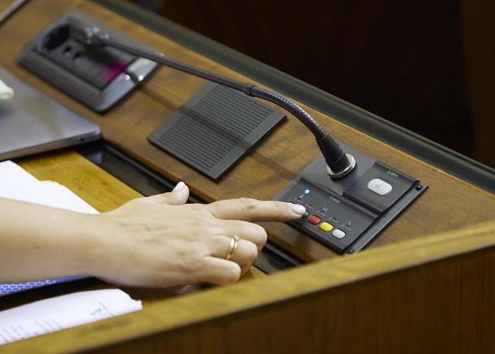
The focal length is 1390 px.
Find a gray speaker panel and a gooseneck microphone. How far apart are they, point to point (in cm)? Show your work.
Gray speaker panel: pixel (215, 130), depth ≈ 126.4 cm
Gooseneck microphone: pixel (252, 90), depth ≈ 119.9 cm
Offset in the image plane ≈ 4.7 cm
Depth offset = 126.4 − 119.9 = 6.5 cm
Total distance = √(offset in the image plane² + depth offset²) = √(4.7² + 6.5²) = 8.0 cm
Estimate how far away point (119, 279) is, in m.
1.049
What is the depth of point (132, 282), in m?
1.047
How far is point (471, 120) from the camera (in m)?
1.513
